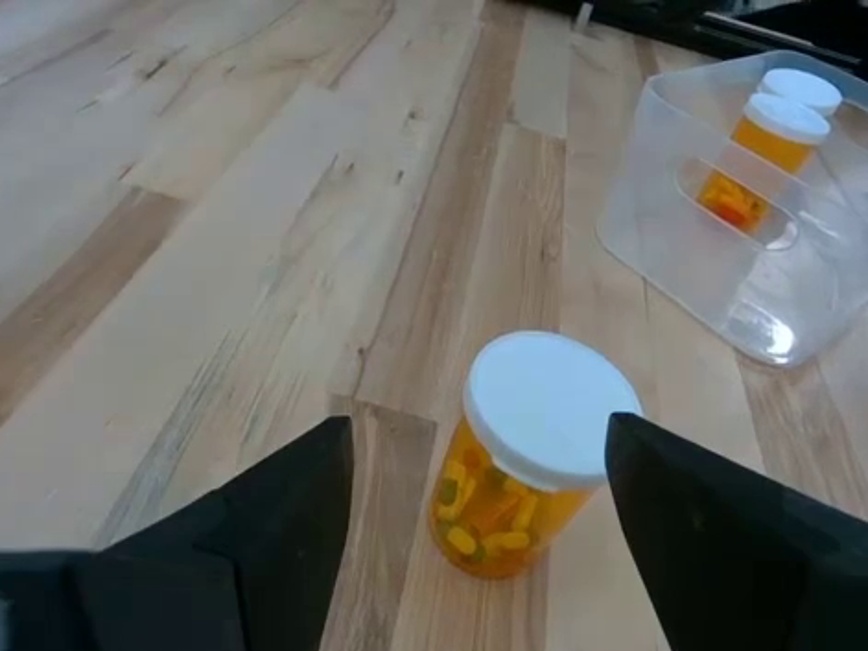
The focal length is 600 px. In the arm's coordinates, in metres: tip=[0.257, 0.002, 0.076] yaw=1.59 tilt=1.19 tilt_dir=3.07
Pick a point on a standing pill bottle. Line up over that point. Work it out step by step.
Standing pill bottle: pixel (524, 463)
Going straight down, the gripper lands at: (394, 636)
Error right in the picture ≈ 0.017 m
Error up in the picture ≈ 0.017 m
Picture right, in the arm's axes = (cos(yaw), sin(yaw)) = (cos(1.59), sin(1.59)) = (-0.019, 1.000)
Picture up, in the arm's axes = (-sin(yaw), cos(yaw)) = (-1.000, -0.019)
Move = error right × picture right + error up × picture up = 0.017 × (-0.019, 1.000) + 0.017 × (-1.000, -0.019) = (-0.017, 0.017) m
Goal = tip + move = (0.257, 0.002) + (-0.017, 0.017) = (0.240, 0.019) m
Distance to move = √((-0.017)² + 0.017²) = 0.024 m
Lined up before the move (within 0.02 m)? 0.024 ≥ 0.02, so no
